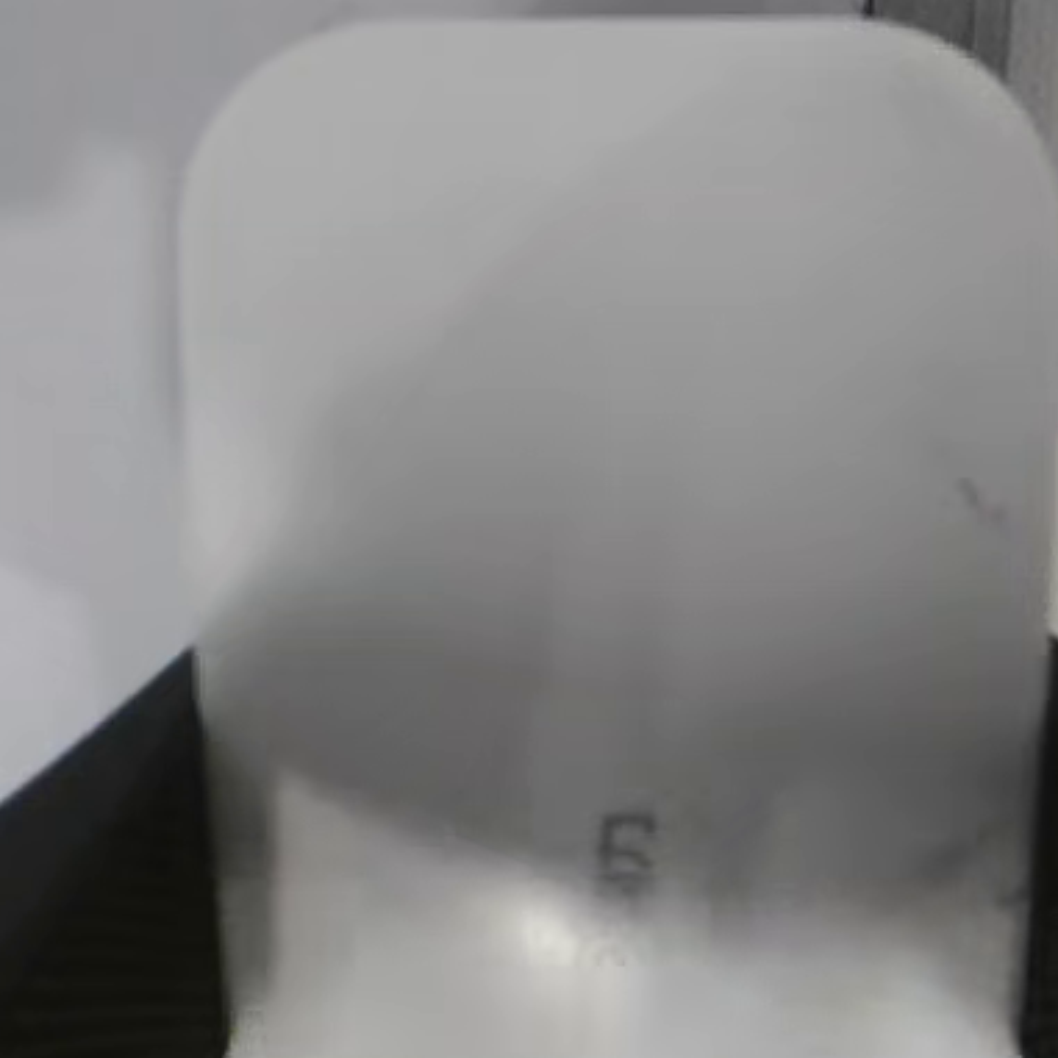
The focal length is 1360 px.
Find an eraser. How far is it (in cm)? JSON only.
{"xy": [623, 451], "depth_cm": 9.6}
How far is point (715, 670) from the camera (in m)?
0.10
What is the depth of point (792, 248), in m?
0.10
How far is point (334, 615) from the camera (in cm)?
9.8
